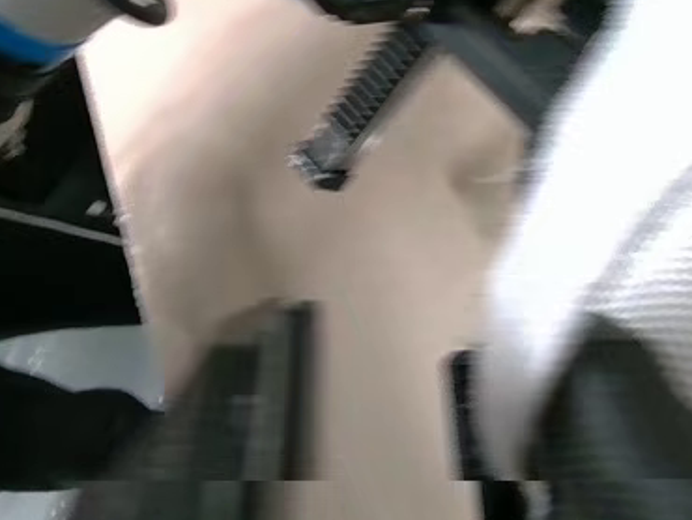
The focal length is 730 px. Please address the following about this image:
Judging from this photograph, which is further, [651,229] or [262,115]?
[262,115]

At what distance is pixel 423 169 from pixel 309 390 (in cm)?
14.2

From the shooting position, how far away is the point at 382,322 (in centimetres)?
20.8

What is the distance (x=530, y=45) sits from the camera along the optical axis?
122mm

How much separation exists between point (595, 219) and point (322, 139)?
0.090 metres

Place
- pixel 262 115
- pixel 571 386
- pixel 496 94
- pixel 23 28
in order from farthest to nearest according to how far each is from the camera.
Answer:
pixel 262 115 > pixel 23 28 > pixel 496 94 > pixel 571 386

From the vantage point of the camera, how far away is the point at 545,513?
9.4 centimetres

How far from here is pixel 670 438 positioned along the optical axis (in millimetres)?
68

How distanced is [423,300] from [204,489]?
14.1 centimetres

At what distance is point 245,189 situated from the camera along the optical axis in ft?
0.895

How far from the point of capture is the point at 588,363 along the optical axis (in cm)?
7.8

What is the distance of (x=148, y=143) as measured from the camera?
1.096 feet

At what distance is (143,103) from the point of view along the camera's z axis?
0.349 m

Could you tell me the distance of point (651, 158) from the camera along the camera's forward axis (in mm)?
83

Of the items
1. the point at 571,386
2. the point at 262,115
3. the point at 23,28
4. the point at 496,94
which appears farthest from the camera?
the point at 262,115

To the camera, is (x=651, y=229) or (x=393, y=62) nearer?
(x=651, y=229)

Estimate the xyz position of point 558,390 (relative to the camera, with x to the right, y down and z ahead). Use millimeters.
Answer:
(24, 15, 82)

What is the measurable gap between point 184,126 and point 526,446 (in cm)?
26.1

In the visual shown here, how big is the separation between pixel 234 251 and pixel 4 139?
8.4 centimetres

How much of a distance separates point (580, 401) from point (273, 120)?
21.5cm

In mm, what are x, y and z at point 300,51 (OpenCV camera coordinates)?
(-18, -79, 275)

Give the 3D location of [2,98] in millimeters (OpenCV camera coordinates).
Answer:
(-100, -47, 212)

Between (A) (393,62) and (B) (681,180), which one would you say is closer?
(B) (681,180)
